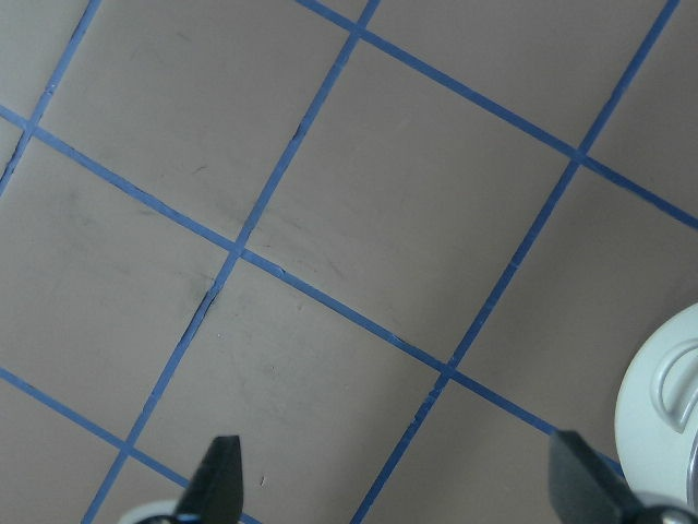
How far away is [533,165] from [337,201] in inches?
7.46

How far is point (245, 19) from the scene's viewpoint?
0.485 meters

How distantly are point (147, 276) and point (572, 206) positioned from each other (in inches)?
16.57

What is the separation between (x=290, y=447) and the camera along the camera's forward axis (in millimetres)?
511

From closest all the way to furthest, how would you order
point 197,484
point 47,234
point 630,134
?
point 197,484 → point 630,134 → point 47,234

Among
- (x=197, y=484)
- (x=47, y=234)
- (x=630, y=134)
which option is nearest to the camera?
(x=197, y=484)

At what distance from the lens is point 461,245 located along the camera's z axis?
48.7 cm

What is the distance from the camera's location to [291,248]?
0.497 m

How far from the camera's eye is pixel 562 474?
0.136m

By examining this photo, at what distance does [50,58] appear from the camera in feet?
1.640

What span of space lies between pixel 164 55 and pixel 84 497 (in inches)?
18.20

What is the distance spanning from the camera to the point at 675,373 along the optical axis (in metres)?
0.384

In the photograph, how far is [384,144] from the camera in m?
0.485

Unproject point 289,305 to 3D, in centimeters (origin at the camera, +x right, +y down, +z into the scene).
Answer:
(-6.4, 4.4, 50.1)

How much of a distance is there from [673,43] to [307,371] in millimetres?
463

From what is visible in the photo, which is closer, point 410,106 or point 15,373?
point 410,106

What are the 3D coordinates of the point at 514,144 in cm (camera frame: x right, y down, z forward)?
(15.2, -11.0, 47.7)

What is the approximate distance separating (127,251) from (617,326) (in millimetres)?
487

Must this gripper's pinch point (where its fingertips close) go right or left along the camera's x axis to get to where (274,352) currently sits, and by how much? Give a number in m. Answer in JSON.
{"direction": "left", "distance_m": 0.091}

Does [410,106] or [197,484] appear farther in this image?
[410,106]

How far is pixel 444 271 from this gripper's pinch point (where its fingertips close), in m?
0.341

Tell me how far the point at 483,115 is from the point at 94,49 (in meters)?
0.386

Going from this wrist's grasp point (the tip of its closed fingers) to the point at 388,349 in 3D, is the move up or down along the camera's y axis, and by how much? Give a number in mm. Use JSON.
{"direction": "down", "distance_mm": 29}

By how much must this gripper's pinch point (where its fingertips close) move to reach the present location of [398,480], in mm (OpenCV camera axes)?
(33, 162, 346)

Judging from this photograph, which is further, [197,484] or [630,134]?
[630,134]

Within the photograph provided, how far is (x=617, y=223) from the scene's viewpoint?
476 mm

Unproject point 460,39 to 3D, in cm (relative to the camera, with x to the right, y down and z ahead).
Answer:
(10.1, -20.8, 47.4)
